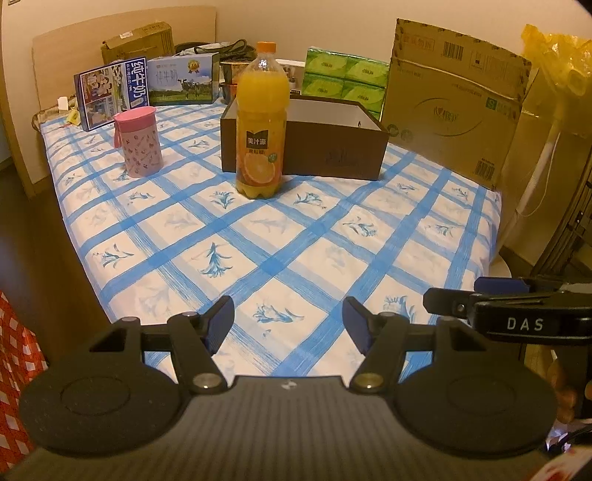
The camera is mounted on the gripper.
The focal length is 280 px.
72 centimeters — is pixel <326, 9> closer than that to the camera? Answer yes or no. no
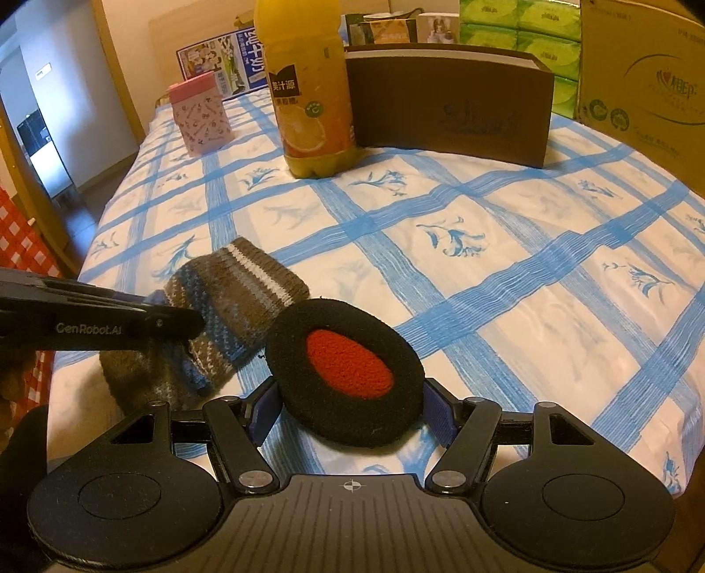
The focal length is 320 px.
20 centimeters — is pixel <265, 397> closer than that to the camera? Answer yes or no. yes
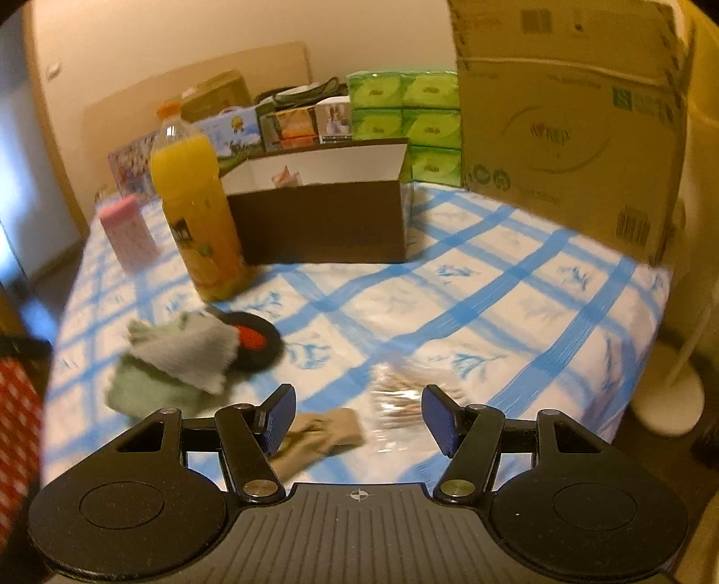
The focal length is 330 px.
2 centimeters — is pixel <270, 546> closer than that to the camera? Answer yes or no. no
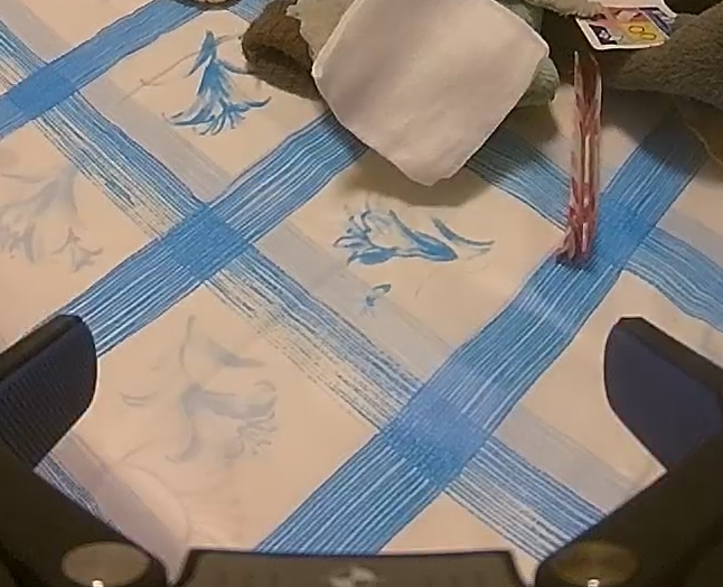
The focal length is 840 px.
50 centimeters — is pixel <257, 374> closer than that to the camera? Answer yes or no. yes
